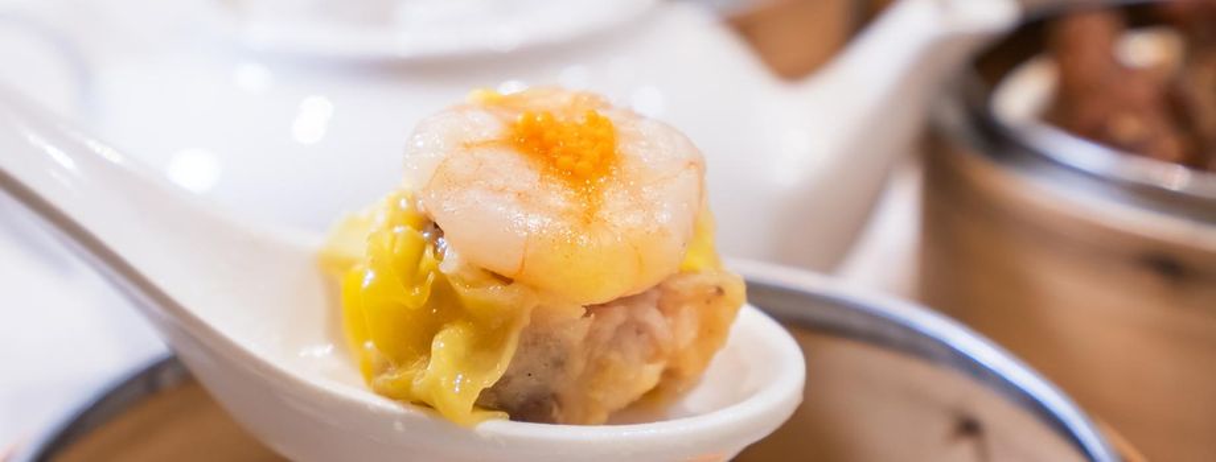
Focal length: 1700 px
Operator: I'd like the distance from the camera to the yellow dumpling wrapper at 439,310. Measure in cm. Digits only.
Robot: 17.0
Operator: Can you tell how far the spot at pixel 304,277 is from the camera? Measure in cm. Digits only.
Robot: 19.9
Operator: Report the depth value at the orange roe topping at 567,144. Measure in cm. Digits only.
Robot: 17.2
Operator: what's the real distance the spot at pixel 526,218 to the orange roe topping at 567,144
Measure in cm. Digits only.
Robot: 1.2
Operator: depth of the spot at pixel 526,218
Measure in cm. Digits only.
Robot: 16.4
